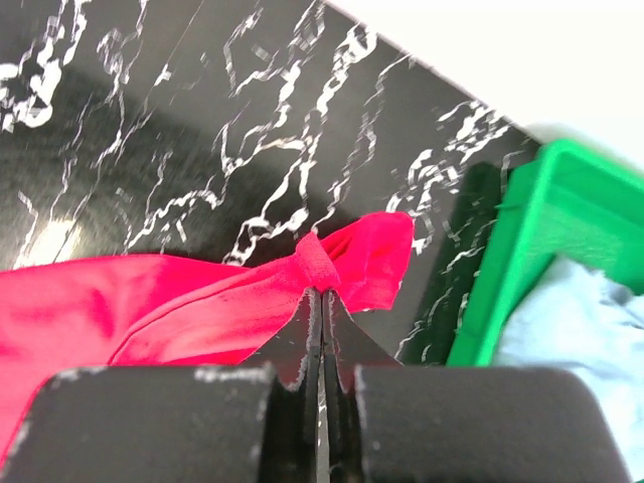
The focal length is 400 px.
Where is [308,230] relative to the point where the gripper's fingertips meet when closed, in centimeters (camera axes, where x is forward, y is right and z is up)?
(19.7, -1.4, 3.2)

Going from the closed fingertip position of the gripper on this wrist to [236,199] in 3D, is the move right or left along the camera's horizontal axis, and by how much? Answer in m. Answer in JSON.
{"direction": "left", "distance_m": 0.073}

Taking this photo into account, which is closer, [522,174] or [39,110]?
[39,110]

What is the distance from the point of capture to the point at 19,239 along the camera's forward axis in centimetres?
29.9

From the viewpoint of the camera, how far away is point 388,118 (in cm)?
36.0

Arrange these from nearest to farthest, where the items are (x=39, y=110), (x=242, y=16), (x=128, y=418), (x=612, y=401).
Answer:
1. (x=128, y=418)
2. (x=39, y=110)
3. (x=242, y=16)
4. (x=612, y=401)

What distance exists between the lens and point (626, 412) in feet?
1.18

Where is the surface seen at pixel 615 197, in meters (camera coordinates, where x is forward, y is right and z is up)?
(0.378, 0.281, 0.047)

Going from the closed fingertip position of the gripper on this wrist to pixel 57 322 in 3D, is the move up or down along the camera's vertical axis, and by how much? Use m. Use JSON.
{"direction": "down", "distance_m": 0.039}

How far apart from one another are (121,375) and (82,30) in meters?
0.37

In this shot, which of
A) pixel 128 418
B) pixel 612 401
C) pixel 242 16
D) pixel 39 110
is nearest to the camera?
pixel 128 418

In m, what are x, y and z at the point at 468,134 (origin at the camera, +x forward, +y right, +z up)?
(0.378, 0.137, 0.107)

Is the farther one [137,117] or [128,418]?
[137,117]

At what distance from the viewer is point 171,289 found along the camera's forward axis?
0.988 ft

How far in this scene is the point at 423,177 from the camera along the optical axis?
1.211ft

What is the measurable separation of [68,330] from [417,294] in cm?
29.2

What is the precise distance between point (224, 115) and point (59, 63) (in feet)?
0.42

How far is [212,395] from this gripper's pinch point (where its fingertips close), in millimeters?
117

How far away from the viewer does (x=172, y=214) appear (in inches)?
12.69

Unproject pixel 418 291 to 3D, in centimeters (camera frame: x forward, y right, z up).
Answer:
(37.1, 8.7, -4.3)

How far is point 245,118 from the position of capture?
332mm

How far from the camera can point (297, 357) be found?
0.08m

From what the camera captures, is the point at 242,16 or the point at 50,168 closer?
the point at 50,168

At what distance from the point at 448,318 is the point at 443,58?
9.42 inches

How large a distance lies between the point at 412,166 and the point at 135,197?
0.793 feet

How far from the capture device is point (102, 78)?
1.010 ft

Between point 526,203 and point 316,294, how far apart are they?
0.858ft
